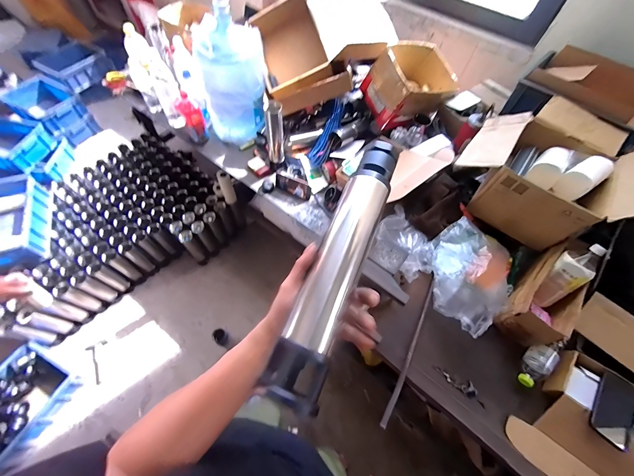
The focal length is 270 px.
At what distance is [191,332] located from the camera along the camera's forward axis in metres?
1.435

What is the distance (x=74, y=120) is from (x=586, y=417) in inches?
115.60

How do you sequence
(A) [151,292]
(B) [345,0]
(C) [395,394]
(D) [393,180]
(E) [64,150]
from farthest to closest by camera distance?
(E) [64,150]
(A) [151,292]
(B) [345,0]
(D) [393,180]
(C) [395,394]

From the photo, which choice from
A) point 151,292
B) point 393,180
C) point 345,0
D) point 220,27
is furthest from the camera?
point 151,292

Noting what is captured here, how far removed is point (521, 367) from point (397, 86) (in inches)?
40.24

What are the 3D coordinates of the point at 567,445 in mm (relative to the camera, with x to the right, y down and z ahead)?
(613, 507, 669)

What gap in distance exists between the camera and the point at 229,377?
341 mm

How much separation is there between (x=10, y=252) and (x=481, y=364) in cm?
188.1

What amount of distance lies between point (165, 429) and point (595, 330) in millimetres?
1051

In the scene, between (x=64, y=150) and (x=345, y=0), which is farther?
(x=64, y=150)

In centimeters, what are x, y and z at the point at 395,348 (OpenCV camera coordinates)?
(21.8, 30.8, 75.8)

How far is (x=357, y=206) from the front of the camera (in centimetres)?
37.5

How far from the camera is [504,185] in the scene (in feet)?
2.568

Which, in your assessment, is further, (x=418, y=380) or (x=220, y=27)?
(x=220, y=27)

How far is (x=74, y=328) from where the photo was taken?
4.581ft

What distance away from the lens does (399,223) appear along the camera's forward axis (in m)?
0.894

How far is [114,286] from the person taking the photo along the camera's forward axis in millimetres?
1449

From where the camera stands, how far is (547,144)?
2.887ft

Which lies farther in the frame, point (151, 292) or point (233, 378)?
point (151, 292)

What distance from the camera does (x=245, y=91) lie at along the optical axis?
3.743 ft

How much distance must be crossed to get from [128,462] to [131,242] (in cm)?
130.8

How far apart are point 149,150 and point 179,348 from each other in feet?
3.869

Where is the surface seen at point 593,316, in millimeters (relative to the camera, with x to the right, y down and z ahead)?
(782, 222, 772)
